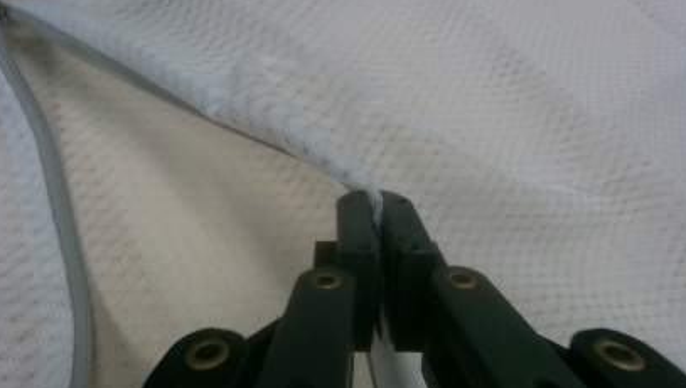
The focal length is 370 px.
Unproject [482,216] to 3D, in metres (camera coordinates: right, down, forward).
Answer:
(0.064, 0.011, 0.170)

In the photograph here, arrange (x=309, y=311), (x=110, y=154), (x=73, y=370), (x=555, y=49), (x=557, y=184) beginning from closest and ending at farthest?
1. (x=309, y=311)
2. (x=73, y=370)
3. (x=110, y=154)
4. (x=557, y=184)
5. (x=555, y=49)

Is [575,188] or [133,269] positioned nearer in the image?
[133,269]

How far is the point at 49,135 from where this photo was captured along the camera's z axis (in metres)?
0.15

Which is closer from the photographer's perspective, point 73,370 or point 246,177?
point 73,370

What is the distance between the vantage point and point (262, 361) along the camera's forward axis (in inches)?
2.36

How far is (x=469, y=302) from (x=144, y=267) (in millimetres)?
120

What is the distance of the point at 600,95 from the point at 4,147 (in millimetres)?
300

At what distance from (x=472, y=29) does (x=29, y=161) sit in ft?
0.77

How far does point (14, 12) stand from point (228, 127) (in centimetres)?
10.9

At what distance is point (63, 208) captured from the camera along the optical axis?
0.14m

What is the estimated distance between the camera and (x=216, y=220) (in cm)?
14.6

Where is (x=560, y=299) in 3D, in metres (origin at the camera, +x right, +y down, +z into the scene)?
(0.094, 0.046, 0.159)

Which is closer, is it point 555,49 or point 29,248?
point 29,248

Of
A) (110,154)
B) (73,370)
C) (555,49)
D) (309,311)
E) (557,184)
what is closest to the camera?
(309,311)

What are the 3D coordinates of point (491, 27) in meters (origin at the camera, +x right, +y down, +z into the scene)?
(0.091, -0.102, 0.225)

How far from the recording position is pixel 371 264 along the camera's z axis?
0.253ft

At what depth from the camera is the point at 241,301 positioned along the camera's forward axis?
13.5 cm

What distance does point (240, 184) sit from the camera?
0.507ft

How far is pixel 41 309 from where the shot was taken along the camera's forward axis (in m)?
0.12

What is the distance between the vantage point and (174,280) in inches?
5.29

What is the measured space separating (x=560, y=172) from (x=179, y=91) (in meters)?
0.18

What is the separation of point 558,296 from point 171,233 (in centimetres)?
16.4
